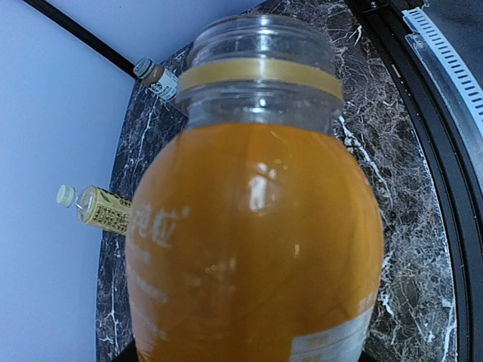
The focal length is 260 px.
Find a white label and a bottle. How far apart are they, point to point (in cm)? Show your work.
White label: at (164, 88), depth ≈ 46.1 cm
Bottle: at (101, 209), depth ≈ 34.8 cm
Gap in the image plane ≈ 22.8 cm
Depth gap = 46.1 - 34.8 = 11.3 cm
Distance = √(gap in the image plane² + depth gap²) = √(22.8² + 11.3²) = 25.4 cm
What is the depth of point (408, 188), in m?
0.265
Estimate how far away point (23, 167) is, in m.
0.483
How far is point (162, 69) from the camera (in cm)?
44.1
